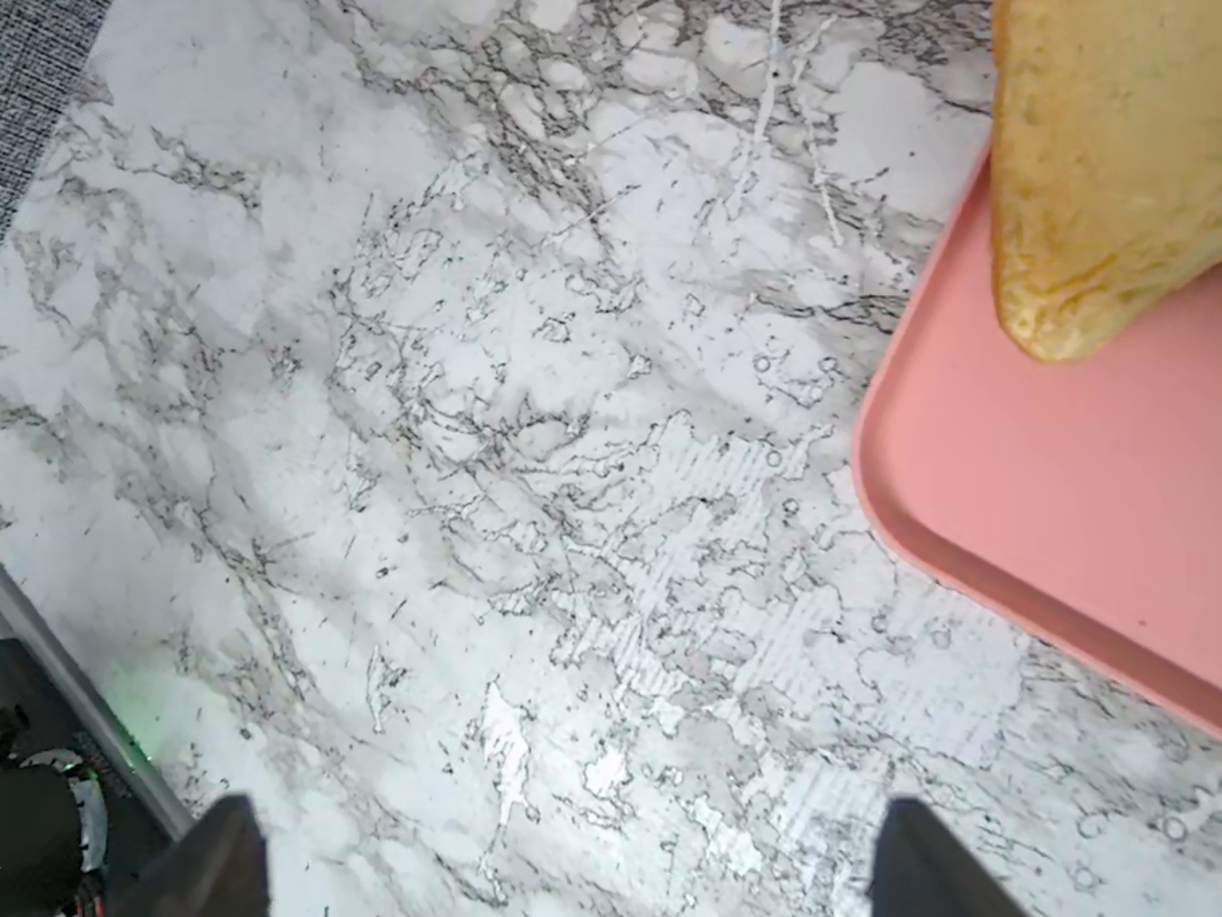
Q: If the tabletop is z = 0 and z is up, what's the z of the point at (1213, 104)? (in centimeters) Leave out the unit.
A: 5.1
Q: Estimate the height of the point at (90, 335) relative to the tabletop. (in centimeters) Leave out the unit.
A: 0.0
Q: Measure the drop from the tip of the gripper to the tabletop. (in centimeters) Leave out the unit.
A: 21.3
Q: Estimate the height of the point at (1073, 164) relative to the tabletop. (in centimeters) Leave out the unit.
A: 4.3
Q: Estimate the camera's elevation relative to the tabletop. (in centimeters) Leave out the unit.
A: 30.5
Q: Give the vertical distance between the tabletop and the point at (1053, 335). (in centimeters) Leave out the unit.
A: 3.2
